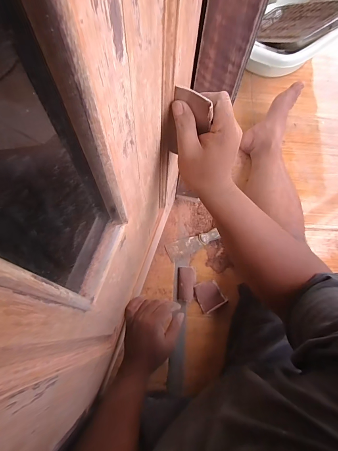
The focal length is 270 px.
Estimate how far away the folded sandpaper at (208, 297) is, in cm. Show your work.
Opposite edges: (200, 282), (216, 309)
Actual size ≈ 7.5 cm
Size in the image = √((216 − 200)² + (309 − 282)²) = 31 px
Depth = focal length × actual size ÷ size in the image = 270 × 7.5 ÷ 31 = 65.3 cm
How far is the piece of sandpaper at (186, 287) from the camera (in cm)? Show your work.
Opposite edges: (186, 266), (186, 302)
Actual size ≈ 8.8 cm
Size in the image = 302 − 266 = 36 px
Depth = focal length × actual size ÷ size in the image = 270 × 8.8 ÷ 36 = 66.0 cm
